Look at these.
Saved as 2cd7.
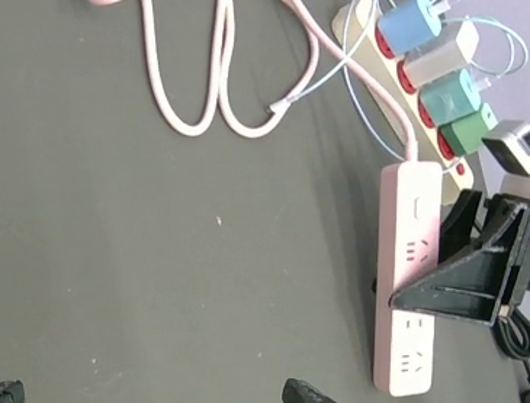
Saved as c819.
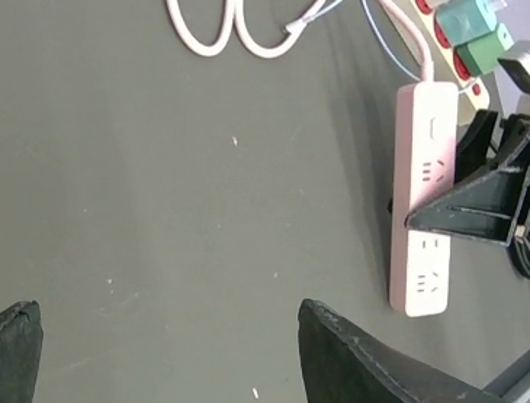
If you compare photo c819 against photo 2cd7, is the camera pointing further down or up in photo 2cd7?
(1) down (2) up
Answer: (2)
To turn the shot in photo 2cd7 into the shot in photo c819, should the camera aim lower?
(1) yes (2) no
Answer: (1)
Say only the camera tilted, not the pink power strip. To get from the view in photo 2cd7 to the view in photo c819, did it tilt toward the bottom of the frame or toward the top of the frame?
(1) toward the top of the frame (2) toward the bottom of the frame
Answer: (2)
